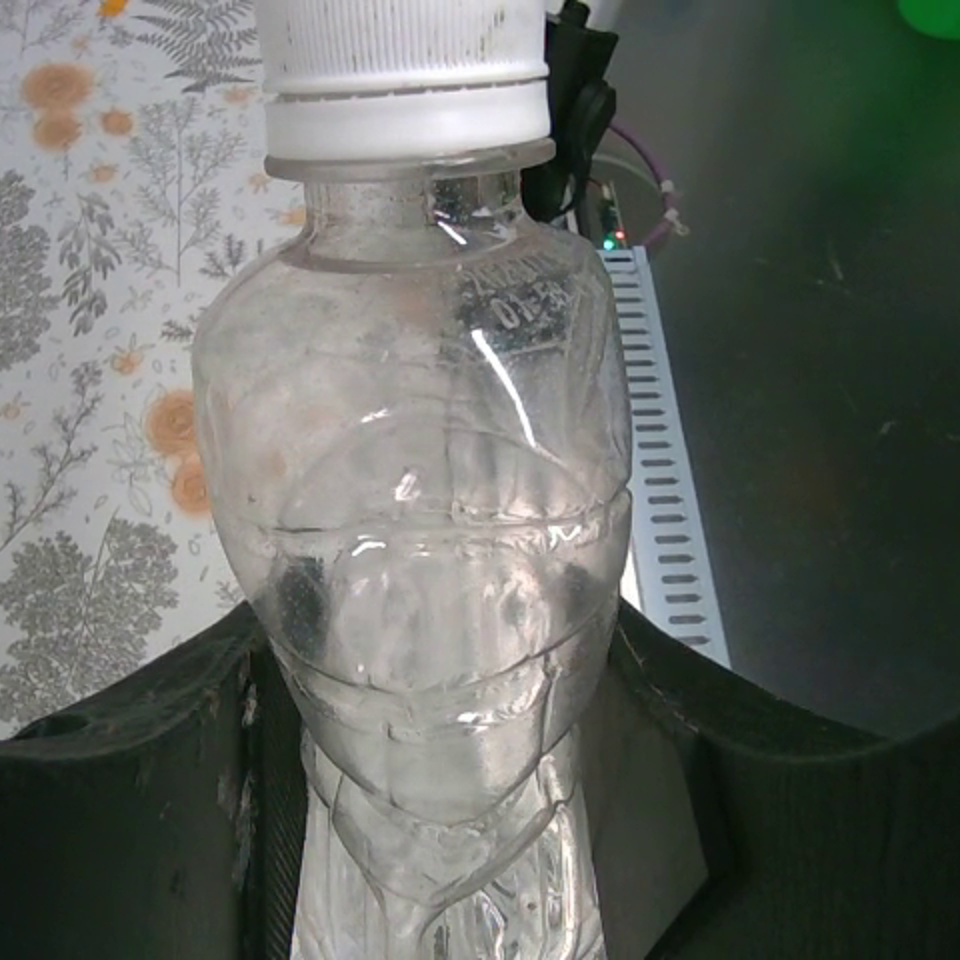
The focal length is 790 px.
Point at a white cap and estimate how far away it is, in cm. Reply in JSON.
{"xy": [375, 81], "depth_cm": 7.1}
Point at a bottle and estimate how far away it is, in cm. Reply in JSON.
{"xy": [415, 419], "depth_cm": 8.0}
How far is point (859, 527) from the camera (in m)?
0.427
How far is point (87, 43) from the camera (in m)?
0.547
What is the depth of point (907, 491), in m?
0.437
